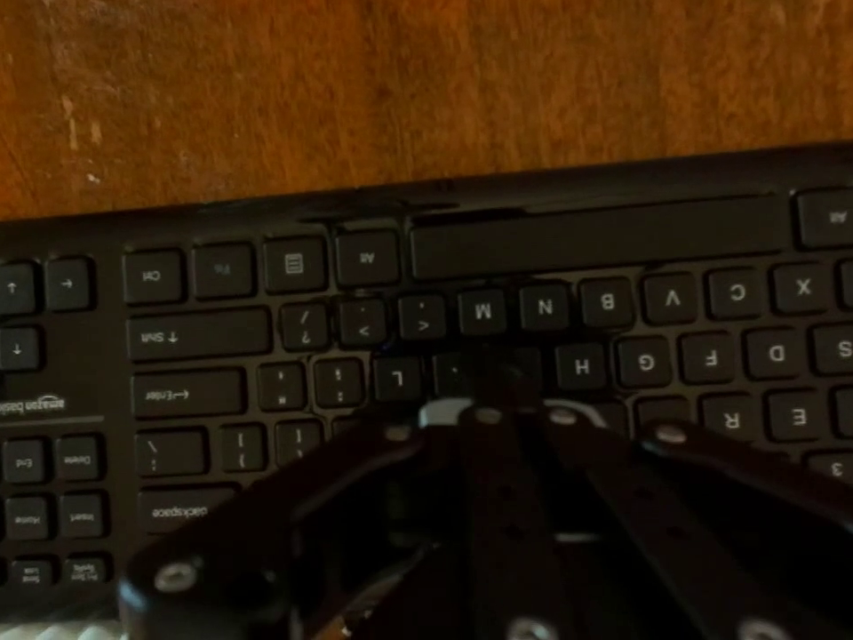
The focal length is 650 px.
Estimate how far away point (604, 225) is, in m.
0.200
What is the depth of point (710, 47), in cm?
21.0
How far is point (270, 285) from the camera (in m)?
0.210
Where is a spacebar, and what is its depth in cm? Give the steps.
Location: (593, 240)
Edge pixels: (413, 253), (779, 222)
Apparent size = sqrt((779 - 413)^2 + (253 - 222)^2) = 367 px
Real size: about 11.0 cm
Distance = focal length * real size / apparent size = 650 * 11.0 / 367 = 19.5 cm
